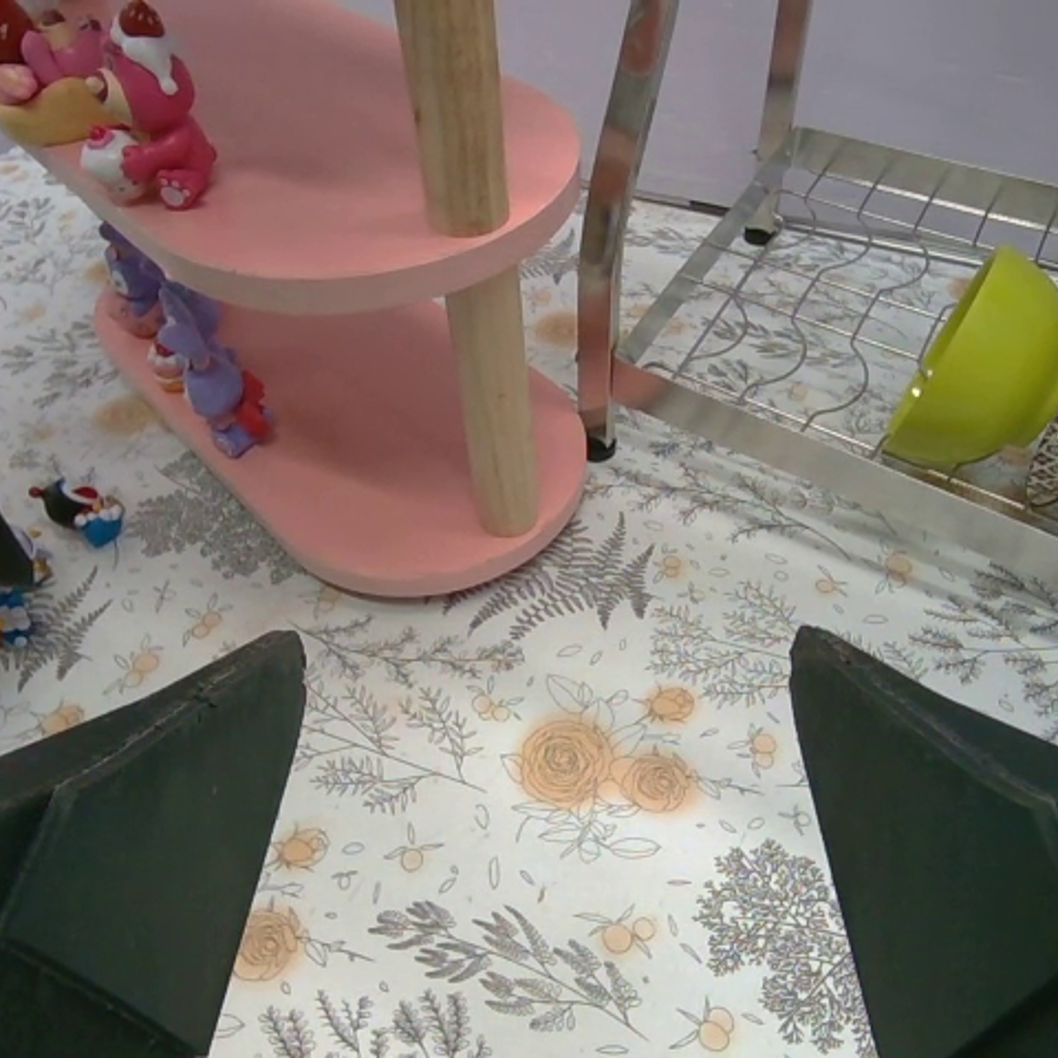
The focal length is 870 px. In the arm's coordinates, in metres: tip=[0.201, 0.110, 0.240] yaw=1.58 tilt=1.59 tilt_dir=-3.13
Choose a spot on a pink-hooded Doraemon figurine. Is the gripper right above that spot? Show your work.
Pink-hooded Doraemon figurine: pixel (144, 87)
Where the gripper would land: (579, 996)
Error right in the image ≈ -0.143 m
Error up in the image ≈ 0.227 m
Image right, in the arm's axes = (cos(yaw), sin(yaw)) = (cos(1.58), sin(1.58)) = (-0.009, 1.000)
Image up, in the arm's axes = (-sin(yaw), cos(yaw)) = (-1.000, -0.009)
Move = error right * image right + error up * image up = -0.143 * (-0.009, 1.000) + 0.227 * (-1.000, -0.009) = (-0.226, -0.145) m
Goal = tip + move = (0.201, 0.110) + (-0.226, -0.145) = (-0.025, -0.035) m
Length of the move = sqrt((-0.226)^2 + (-0.145)^2) = 0.269 m
Lined up (within 0.02 m)? 0.269 >= 0.02, so no
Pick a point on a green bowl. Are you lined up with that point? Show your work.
Green bowl: pixel (1001, 364)
Where the gripper would land: (579, 996)
Error right in the image ≈ 0.192 m
Error up in the image ≈ 0.226 m
Image right, in the arm's axes = (cos(yaw), sin(yaw)) = (cos(1.58), sin(1.58)) = (-0.009, 1.000)
Image up, in the arm's axes = (-sin(yaw), cos(yaw)) = (-1.000, -0.009)
Move = error right * image right + error up * image up = 0.192 * (-0.009, 1.000) + 0.226 * (-1.000, -0.009) = (-0.228, 0.190) m
Goal = tip + move = (0.201, 0.110) + (-0.228, 0.190) = (-0.027, 0.300) m
Length of the move = sqrt((-0.228)^2 + 0.190^2) = 0.297 m
Lined up (within 0.02 m)? 0.297 >= 0.02, so no
